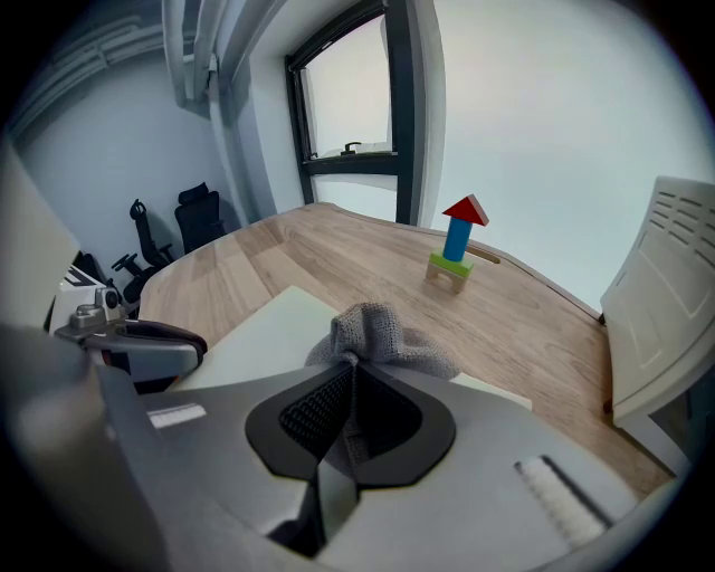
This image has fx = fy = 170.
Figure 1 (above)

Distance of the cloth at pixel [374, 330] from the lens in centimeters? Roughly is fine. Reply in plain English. The range from the camera to the cloth at pixel [374, 330] is 10 centimetres.
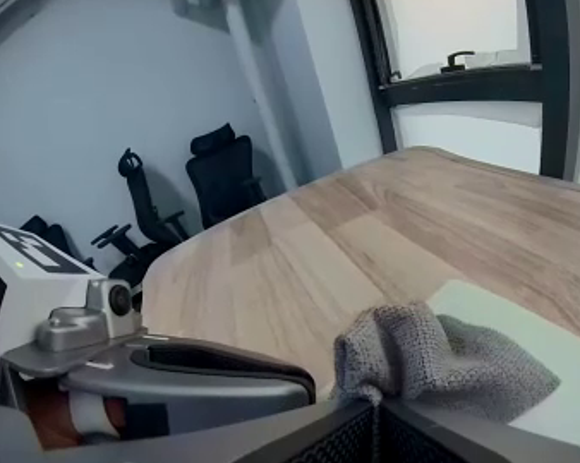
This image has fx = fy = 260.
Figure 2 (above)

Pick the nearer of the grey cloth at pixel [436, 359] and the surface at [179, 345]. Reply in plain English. The grey cloth at pixel [436, 359] and the surface at [179, 345] differ in depth, and the closer of them is the grey cloth at pixel [436, 359].
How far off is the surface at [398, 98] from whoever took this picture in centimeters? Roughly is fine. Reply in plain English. Relative to the camera, the surface at [398, 98] sits at a depth of 107 centimetres.
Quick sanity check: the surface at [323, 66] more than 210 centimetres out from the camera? no
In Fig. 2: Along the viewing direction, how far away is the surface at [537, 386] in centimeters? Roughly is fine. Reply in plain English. The scene depth at the surface at [537, 386] is 7 centimetres.
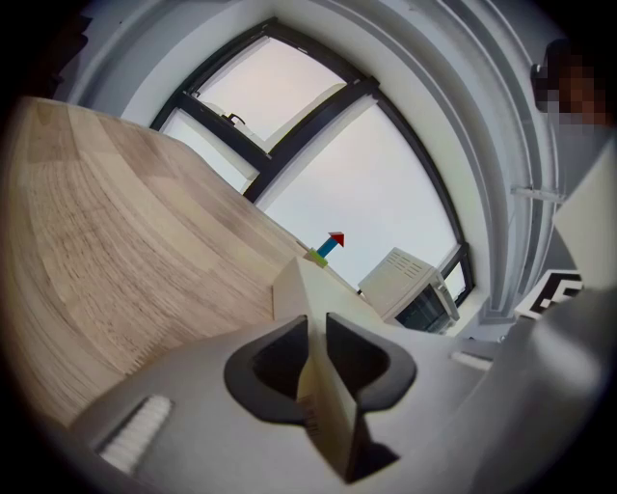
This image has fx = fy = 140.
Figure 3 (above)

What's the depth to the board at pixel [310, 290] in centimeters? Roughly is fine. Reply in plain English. From the lens, the board at pixel [310, 290] is about 15 centimetres away.
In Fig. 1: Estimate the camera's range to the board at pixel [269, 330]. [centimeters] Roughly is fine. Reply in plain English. The camera sees the board at pixel [269, 330] at a depth of 13 centimetres.
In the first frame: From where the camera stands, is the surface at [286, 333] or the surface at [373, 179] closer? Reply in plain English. When the surface at [286, 333] and the surface at [373, 179] are compared by distance to the camera, the closer is the surface at [286, 333].
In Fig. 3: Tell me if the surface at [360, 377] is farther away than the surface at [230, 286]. no
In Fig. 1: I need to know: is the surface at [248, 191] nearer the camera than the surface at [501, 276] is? no
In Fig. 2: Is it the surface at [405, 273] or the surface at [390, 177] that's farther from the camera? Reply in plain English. Ranking the surface at [405, 273] and the surface at [390, 177] by depth, the farther comes out as the surface at [390, 177].
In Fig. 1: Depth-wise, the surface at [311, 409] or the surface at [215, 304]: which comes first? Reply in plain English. Of the surface at [311, 409] and the surface at [215, 304], the camera is closer to the surface at [311, 409].
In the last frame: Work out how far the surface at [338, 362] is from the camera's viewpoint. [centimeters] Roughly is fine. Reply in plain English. Along the camera's viewing axis, the surface at [338, 362] is 8 centimetres out.
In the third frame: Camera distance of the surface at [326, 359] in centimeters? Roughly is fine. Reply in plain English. Looking through the camera, the surface at [326, 359] is about 10 centimetres away.
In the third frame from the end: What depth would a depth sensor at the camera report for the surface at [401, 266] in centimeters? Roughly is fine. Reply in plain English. The surface at [401, 266] has a depth from the camera of 30 centimetres.
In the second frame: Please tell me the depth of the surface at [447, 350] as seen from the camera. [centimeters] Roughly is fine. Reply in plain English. From where the picture was taken, the surface at [447, 350] is about 9 centimetres away.
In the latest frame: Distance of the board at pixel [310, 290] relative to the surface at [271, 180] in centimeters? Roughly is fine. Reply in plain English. As the crow flies, the surface at [271, 180] to the board at pixel [310, 290] is 71 centimetres.
